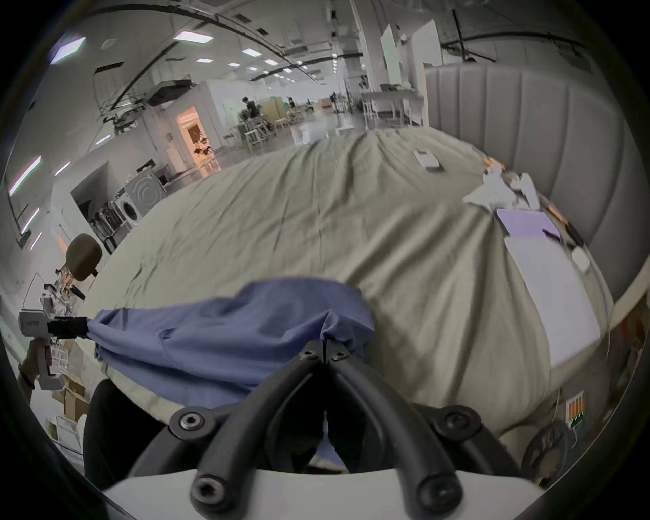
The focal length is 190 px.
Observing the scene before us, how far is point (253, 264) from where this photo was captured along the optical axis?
12.31 inches

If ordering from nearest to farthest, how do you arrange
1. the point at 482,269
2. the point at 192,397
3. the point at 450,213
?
the point at 192,397
the point at 482,269
the point at 450,213

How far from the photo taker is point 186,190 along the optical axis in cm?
92.5

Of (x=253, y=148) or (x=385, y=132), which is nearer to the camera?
(x=385, y=132)

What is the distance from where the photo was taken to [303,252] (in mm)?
307

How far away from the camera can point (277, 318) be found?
0.19 meters

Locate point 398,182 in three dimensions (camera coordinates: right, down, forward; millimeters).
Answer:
(169, -180, 402)

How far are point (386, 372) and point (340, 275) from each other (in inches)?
5.39

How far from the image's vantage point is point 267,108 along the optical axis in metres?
5.29

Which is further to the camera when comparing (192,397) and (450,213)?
(450,213)

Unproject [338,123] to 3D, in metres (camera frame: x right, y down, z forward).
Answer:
(0.332, -3.554, 4.181)

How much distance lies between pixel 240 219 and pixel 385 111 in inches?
219.05

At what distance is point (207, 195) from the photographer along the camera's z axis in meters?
0.68

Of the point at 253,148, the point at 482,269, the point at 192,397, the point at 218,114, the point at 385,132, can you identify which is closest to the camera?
the point at 192,397

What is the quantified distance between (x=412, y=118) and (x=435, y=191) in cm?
385.9

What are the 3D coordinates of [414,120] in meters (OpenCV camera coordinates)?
(1.686, -2.657, 2.756)

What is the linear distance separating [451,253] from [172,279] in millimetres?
535

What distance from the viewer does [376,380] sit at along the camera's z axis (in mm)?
66

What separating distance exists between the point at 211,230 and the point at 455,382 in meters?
0.55

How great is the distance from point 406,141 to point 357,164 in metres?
0.31

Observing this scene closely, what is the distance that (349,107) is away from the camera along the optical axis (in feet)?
17.88

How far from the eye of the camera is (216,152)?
5.66 meters

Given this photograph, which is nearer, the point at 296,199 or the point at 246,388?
the point at 246,388
